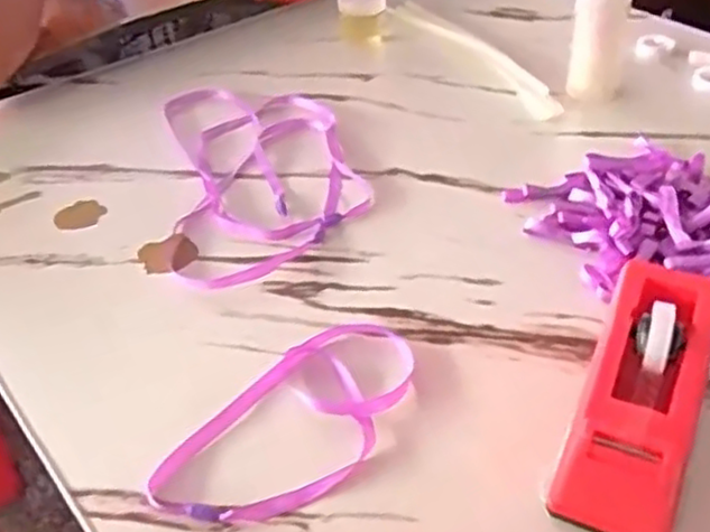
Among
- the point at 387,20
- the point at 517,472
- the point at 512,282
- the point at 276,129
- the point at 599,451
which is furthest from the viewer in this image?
the point at 387,20

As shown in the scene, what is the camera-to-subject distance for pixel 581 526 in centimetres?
38.8

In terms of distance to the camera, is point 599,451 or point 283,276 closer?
point 599,451

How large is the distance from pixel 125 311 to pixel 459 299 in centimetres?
24.9

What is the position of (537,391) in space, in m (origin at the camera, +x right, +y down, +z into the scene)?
(0.112, 0.077, 0.468)

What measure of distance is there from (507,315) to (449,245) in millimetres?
78

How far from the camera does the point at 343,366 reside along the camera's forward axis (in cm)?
48.2

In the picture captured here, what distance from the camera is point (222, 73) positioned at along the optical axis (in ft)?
2.760

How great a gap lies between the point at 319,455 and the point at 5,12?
0.599 meters

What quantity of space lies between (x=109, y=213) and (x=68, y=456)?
19.6 centimetres

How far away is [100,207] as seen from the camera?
0.643 meters

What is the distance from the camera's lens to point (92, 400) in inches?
22.65

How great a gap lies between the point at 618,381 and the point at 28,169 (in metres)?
0.545

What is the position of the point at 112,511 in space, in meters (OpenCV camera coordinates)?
(-0.132, 0.133, 0.418)

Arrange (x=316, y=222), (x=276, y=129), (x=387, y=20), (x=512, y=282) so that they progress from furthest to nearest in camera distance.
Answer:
(x=387, y=20) > (x=276, y=129) > (x=316, y=222) > (x=512, y=282)

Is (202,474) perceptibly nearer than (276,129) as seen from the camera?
Yes

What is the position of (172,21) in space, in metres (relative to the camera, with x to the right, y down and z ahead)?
(-0.215, -0.288, 0.894)

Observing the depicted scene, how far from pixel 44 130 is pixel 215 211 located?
0.793 ft

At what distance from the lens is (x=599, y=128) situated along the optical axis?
2.355 ft

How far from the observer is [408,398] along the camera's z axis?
18.26 inches

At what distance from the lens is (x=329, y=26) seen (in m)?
0.891

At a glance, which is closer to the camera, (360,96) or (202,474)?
(202,474)

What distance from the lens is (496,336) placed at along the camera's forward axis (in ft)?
1.666
